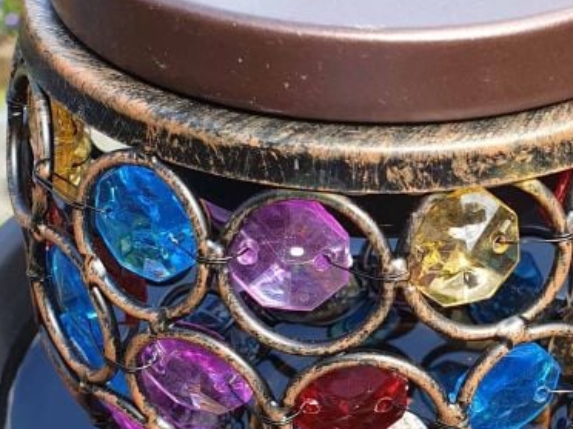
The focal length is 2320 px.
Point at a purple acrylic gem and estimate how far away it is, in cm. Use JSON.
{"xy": [290, 257], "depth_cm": 37.0}
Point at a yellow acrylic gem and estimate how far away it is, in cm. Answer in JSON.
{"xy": [464, 248], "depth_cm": 37.0}
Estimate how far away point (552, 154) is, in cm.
36.4
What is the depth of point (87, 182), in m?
0.379
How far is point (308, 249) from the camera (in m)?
0.369
